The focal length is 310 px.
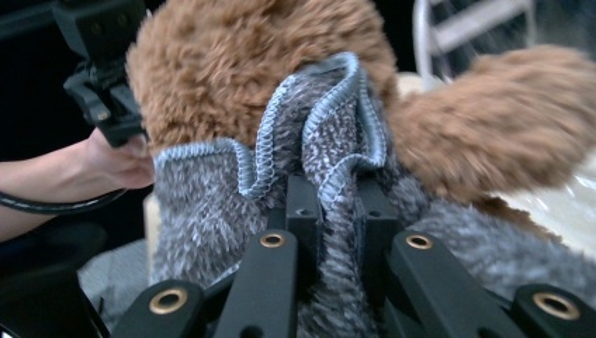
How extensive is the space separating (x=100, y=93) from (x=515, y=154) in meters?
0.23

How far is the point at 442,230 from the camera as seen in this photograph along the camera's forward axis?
0.291ft

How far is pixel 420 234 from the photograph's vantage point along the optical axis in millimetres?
70

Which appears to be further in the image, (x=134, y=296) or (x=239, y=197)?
(x=134, y=296)

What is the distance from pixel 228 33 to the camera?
0.359 ft

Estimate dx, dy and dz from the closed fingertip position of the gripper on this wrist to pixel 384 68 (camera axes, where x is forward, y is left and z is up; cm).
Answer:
(1.8, -2.8, 5.0)

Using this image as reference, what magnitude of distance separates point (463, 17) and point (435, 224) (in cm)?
34.5

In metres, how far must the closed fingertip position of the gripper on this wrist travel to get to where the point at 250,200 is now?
0.03

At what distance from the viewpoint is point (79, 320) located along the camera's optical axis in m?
0.42

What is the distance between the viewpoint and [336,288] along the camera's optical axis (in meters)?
0.07

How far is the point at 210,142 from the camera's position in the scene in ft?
0.35

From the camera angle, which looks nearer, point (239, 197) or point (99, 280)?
point (239, 197)

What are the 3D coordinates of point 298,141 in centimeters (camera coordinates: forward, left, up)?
(9.8, 0.0, 0.9)

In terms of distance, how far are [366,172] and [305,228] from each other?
31 mm

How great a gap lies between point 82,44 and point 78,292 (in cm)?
36.3

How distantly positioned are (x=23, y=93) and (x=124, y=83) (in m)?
0.80

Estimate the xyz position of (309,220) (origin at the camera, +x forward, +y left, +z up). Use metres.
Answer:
(0.074, -0.003, -0.012)

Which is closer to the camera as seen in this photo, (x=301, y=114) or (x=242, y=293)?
(x=242, y=293)

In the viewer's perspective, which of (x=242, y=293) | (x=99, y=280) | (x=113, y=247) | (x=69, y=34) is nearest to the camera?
(x=242, y=293)

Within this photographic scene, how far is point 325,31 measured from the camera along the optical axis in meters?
0.11

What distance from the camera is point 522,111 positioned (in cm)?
10.0

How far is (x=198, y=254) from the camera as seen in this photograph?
9.0cm

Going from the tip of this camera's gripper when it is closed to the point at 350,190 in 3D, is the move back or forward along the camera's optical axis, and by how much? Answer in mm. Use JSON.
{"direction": "back", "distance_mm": 26}

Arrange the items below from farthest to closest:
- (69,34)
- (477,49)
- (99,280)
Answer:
1. (99,280)
2. (477,49)
3. (69,34)

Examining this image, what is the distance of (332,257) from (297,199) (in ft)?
0.06

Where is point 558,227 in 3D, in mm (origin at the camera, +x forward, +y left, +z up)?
(264, -227, -51)

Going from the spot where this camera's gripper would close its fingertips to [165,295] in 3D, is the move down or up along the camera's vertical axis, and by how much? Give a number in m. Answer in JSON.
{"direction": "down", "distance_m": 0.017}
